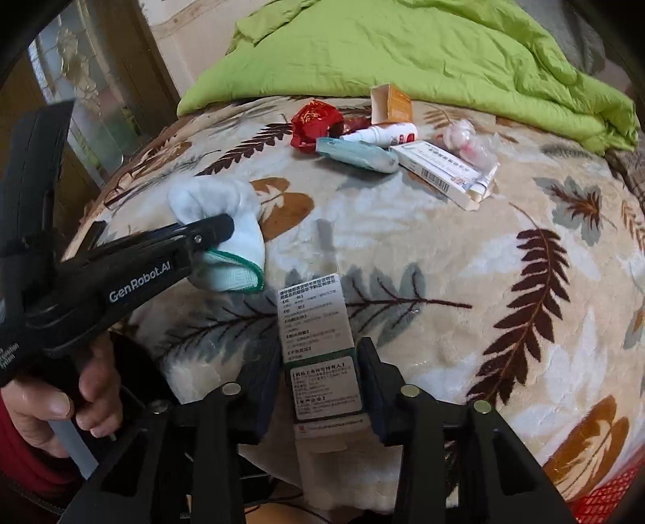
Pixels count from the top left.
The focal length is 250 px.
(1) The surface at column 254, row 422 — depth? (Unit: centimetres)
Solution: That's 6.6 cm.
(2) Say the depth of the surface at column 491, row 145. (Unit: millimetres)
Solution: 189 mm from the camera.
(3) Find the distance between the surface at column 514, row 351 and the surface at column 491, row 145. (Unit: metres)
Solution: About 0.216 m apart.
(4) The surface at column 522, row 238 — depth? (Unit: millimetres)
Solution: Approximately 155 mm.
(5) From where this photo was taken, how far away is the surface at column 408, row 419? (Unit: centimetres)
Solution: 6.6 cm or so.
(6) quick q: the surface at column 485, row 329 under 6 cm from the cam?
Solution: no
